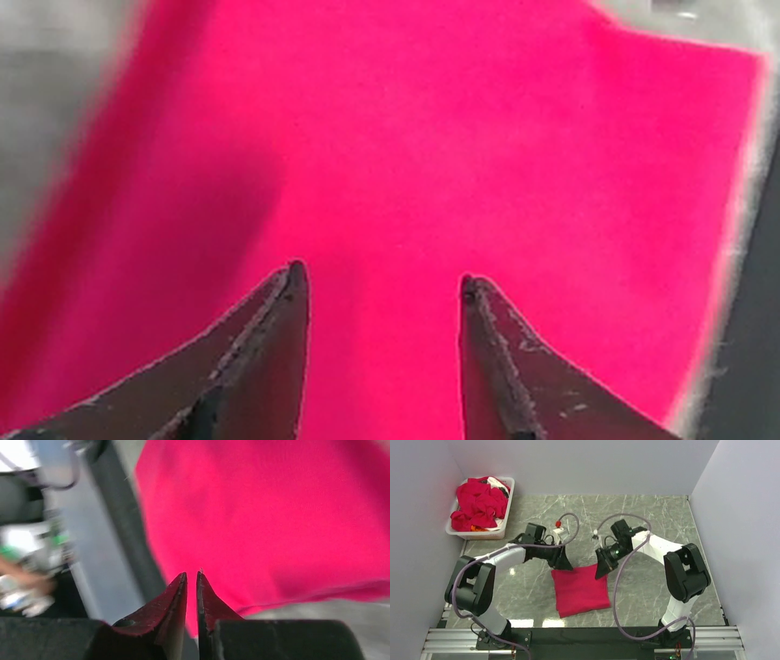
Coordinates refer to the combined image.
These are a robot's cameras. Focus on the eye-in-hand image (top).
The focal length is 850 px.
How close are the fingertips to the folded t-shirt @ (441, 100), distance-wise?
roughly 112 millimetres

